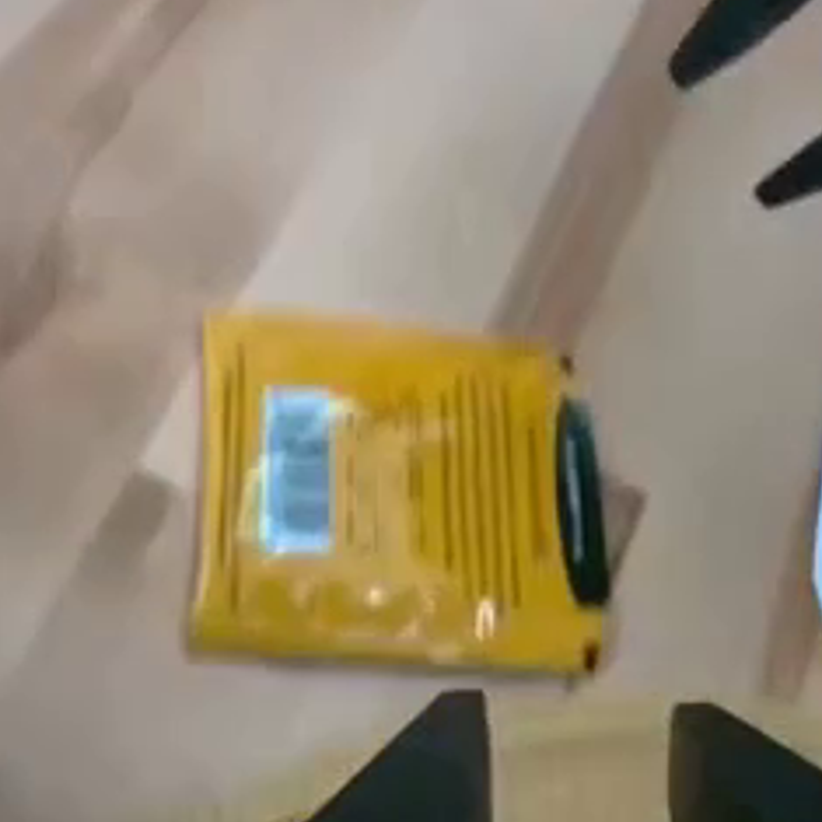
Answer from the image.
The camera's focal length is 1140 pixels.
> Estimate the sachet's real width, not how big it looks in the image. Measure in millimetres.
84
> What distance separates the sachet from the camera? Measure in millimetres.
203
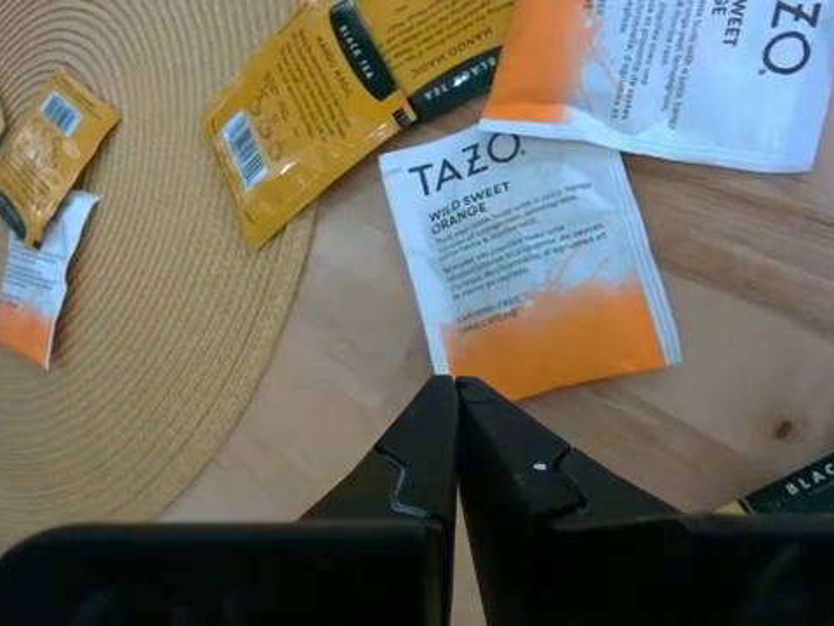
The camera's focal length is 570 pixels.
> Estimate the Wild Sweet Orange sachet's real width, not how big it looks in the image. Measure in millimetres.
64
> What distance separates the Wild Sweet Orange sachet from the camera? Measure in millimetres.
152
